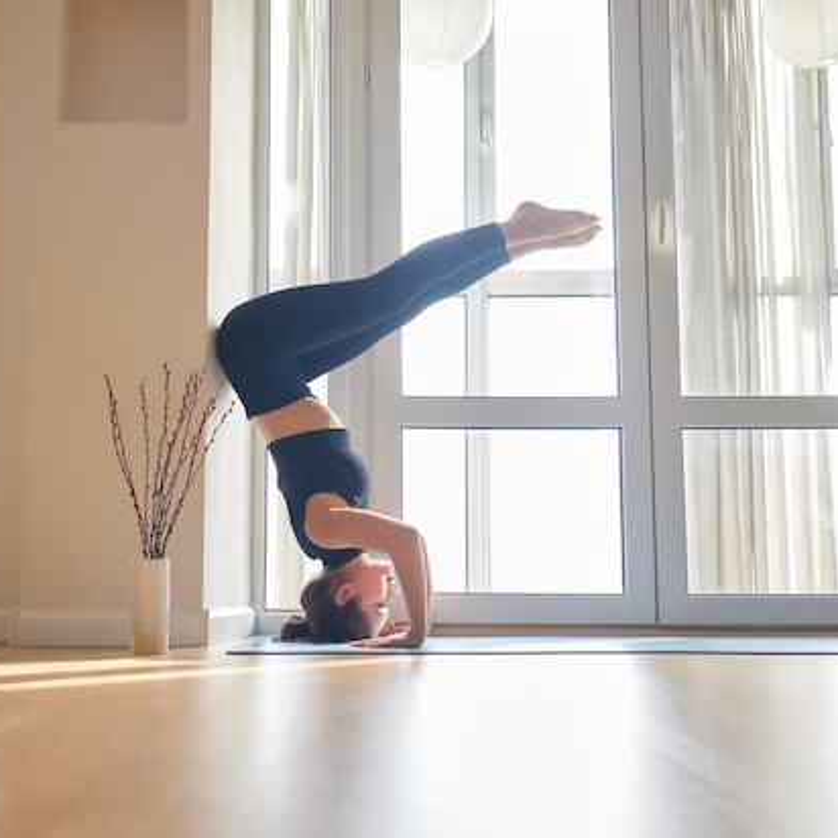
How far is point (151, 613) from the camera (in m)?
3.113
